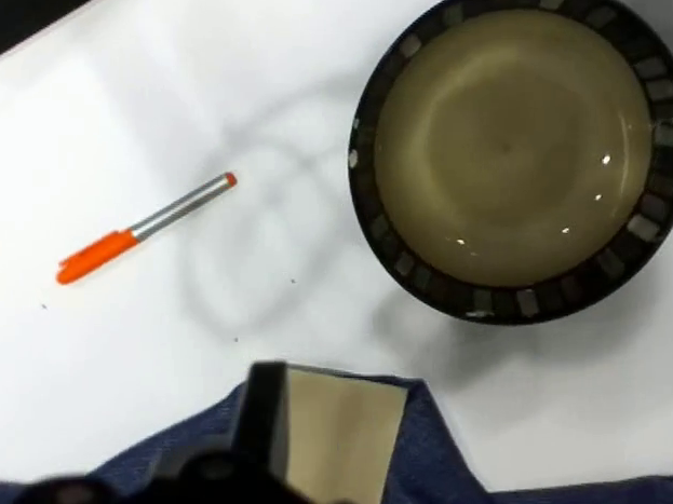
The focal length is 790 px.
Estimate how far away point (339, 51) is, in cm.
48.3
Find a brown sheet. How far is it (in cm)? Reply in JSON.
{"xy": [344, 440], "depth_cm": 57.4}
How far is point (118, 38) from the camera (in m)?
0.47
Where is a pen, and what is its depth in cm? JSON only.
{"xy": [147, 227], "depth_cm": 51.8}
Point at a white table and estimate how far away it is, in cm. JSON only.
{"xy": [84, 365], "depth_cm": 55.2}
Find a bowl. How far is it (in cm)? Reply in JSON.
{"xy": [511, 147], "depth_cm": 50.8}
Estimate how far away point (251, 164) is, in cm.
50.7
